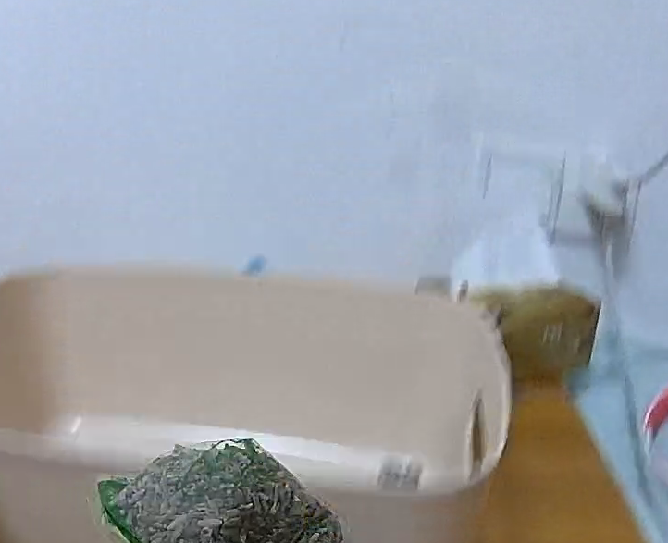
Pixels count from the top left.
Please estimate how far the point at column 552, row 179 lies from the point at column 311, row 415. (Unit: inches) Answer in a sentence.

The point at column 552, row 179 and the point at column 311, row 415 sit about 15.3 in from each other.

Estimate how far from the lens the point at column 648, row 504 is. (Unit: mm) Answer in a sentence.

Seen from the camera, the point at column 648, row 504 lies at a depth of 500 mm.

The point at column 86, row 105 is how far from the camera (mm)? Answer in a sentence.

Seen from the camera, the point at column 86, row 105 lies at a depth of 668 mm.

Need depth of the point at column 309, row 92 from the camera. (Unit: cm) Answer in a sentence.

Looking through the camera, the point at column 309, row 92 is about 66.2 cm away.

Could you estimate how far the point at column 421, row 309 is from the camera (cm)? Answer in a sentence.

From where the picture was taken, the point at column 421, row 309 is about 40.3 cm away.

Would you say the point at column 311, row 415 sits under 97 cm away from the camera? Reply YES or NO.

YES

